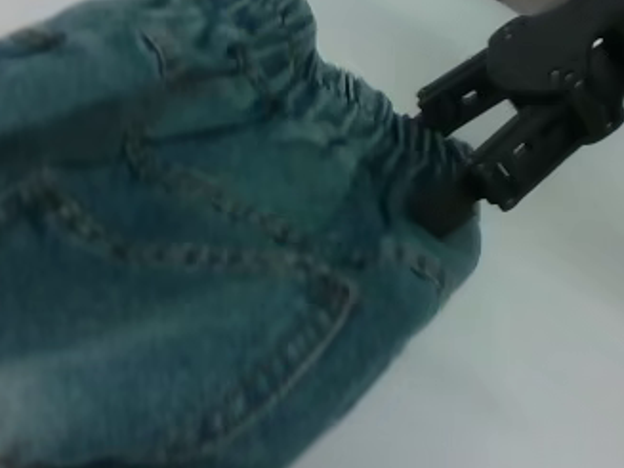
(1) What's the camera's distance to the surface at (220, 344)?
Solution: Roughly 0.341 meters.
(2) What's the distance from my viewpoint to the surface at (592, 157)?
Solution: Roughly 0.613 meters.
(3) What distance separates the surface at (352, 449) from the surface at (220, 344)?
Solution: Roughly 0.052 meters.
